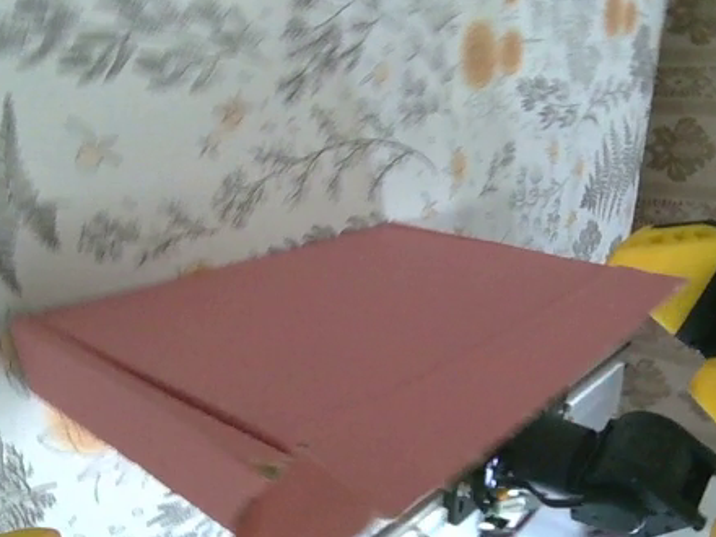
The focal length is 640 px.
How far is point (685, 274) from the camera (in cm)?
30.7
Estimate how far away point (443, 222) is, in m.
0.396
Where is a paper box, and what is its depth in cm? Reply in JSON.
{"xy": [309, 388], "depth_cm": 15.8}
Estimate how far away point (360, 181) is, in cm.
32.8
